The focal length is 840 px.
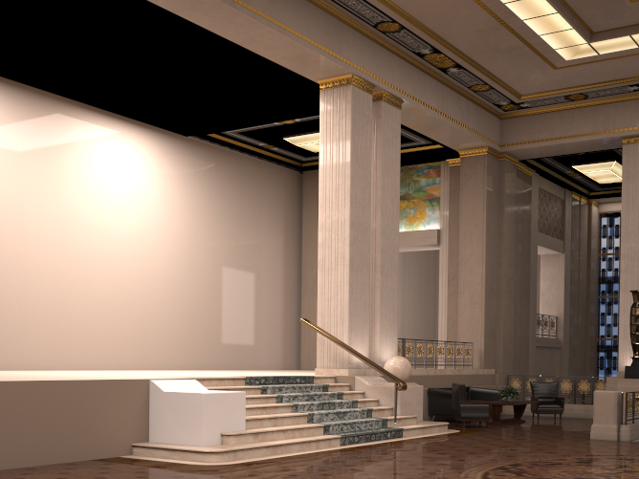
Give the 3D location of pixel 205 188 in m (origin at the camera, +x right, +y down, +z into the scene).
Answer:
(-2.69, -1.16, 20.65)

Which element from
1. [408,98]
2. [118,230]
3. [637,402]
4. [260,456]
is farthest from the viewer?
[118,230]

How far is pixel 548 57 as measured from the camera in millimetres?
17239

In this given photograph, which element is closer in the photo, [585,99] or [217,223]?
[585,99]

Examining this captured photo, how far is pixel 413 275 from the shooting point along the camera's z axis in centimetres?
2849

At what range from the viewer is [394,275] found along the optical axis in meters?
16.5

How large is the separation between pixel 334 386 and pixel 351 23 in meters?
6.39

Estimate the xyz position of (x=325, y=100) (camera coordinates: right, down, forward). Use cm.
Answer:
(13, -249, 1601)

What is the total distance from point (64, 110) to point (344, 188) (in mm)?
6057

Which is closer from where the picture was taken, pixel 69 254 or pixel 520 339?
pixel 69 254

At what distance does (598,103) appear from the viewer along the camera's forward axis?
19411mm

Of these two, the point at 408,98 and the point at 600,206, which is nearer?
the point at 408,98

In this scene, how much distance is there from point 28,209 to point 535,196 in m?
12.8

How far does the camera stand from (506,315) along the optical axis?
20411mm

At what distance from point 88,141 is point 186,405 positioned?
8.99 meters

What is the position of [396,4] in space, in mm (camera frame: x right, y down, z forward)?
(1332, -3945, 15084)

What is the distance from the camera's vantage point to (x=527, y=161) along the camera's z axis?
22.0 metres

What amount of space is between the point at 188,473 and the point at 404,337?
1930cm

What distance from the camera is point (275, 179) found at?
900 inches

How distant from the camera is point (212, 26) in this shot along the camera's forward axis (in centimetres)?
1378

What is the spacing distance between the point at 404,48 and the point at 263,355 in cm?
886

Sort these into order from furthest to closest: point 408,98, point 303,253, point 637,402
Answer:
point 303,253
point 408,98
point 637,402

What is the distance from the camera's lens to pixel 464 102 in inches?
756
